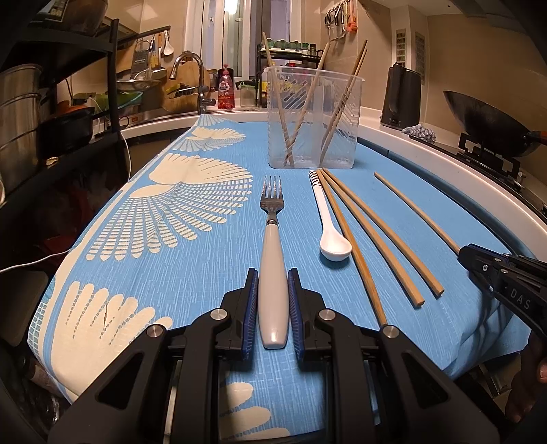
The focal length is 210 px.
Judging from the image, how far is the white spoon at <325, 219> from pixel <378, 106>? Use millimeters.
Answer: 1016 millimeters.
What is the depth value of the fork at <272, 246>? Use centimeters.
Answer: 14.7 centimeters.
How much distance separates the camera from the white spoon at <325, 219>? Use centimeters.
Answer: 18.1 centimeters.
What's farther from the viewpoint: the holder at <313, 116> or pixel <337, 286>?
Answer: The holder at <313, 116>.
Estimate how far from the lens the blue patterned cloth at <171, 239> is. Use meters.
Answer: 0.160 meters.
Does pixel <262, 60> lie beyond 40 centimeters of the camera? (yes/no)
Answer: Yes.
